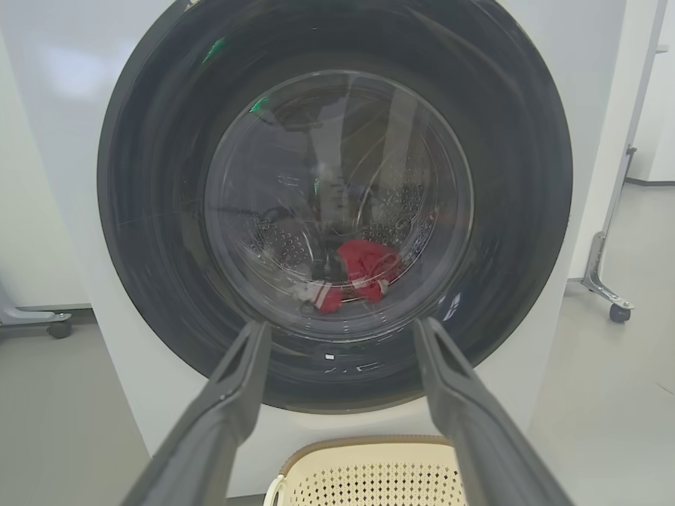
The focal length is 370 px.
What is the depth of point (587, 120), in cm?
36.7
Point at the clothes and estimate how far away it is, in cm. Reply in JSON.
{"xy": [366, 264], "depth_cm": 49.2}
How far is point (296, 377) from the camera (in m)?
0.415
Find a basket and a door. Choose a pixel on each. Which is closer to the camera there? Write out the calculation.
Basket: at (374, 483), depth ≈ 50.0 cm
Door: at (154, 226), depth ≈ 35.0 cm
Depths: 35.0 < 50.0
Answer: door
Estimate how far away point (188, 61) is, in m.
0.287
